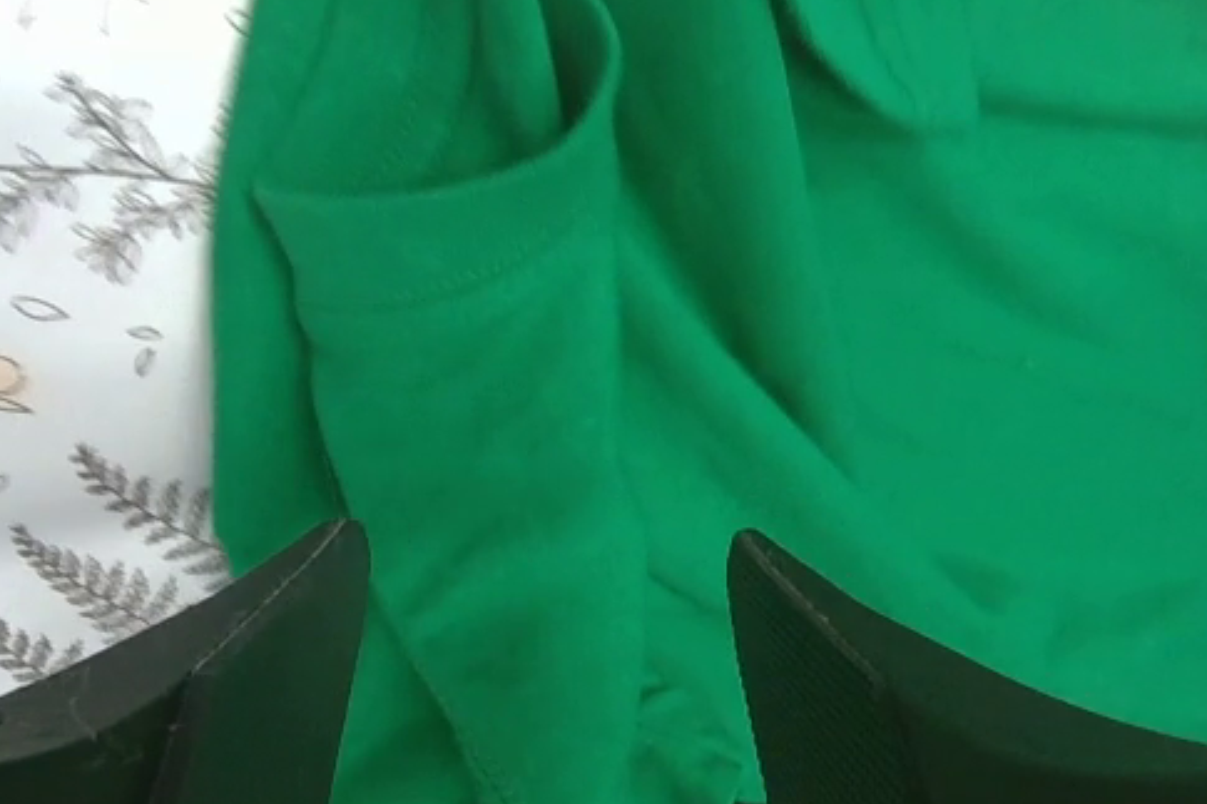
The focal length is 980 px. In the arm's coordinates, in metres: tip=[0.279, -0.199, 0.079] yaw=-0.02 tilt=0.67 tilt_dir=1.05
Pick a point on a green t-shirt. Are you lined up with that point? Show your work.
Green t-shirt: pixel (869, 192)
Spot straight below the gripper: (478, 476)
Error right in the picture: about 0.097 m
Error up in the picture: about 0.047 m
Picture right, in the arm's axes = (cos(yaw), sin(yaw)) = (cos(-0.02), sin(-0.02)) = (1.000, -0.020)
Picture up, in the arm's axes = (-sin(yaw), cos(yaw)) = (0.020, 1.000)
Move = error right * picture right + error up * picture up = 0.097 * (1.000, -0.020) + 0.047 * (0.020, 1.000) = (0.098, 0.045) m
Target = tip + move = (0.279, -0.199) + (0.098, 0.045) = (0.377, -0.154) m
Length of the move = sqrt(0.098^2 + 0.045^2) = 0.108 m
Lined up (within 0.02 m)? 0.108 >= 0.02, so no
